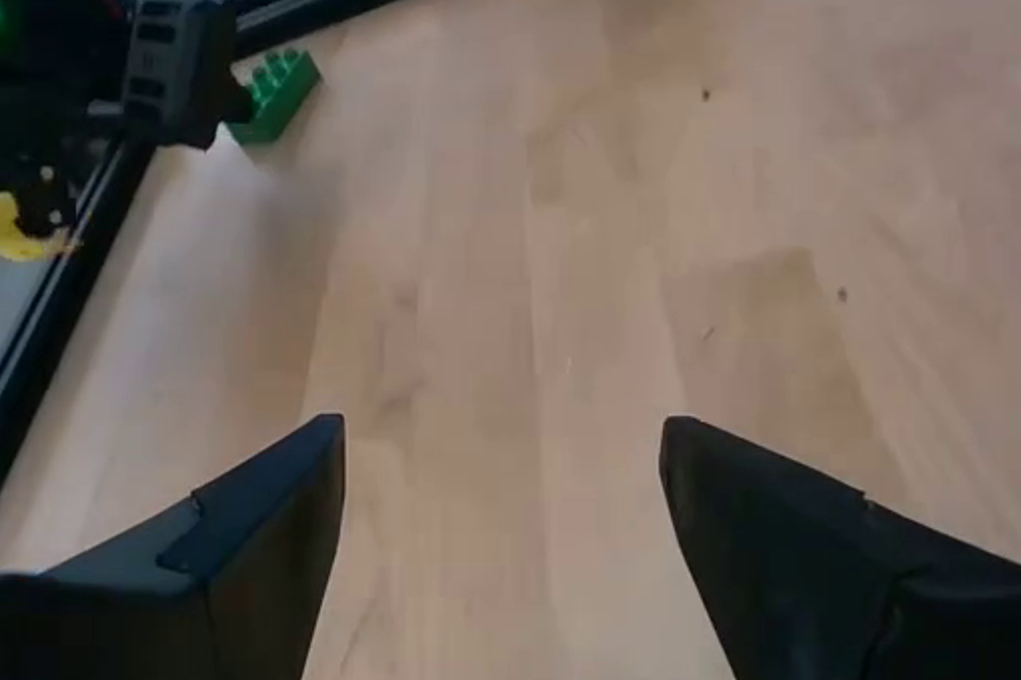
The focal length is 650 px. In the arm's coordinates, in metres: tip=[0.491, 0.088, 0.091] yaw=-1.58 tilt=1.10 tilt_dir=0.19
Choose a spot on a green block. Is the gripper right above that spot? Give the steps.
Green block: at (287, 77)
Spot straight below the gripper: (612, 617)
Gap right in the image ~ -0.134 m
Gap up in the image ~ 0.317 m
Image right, in the arm's axes = (cos(yaw), sin(yaw)) = (cos(-1.58), sin(-1.58)) = (-0.009, -1.000)
Image up, in the arm's axes = (-sin(yaw), cos(yaw)) = (1.000, -0.009)
Move = gap right * image right + gap up * image up = -0.134 * (-0.009, -1.000) + 0.317 * (1.000, -0.009) = (0.318, 0.131) m
Goal = tip + move = (0.491, 0.088) + (0.318, 0.131) = (0.809, 0.219) m
Distance to move = sqrt(0.318**2 + 0.131**2) = 0.344 m
Lined up (within 0.02 m)? 0.344 >= 0.02, so no
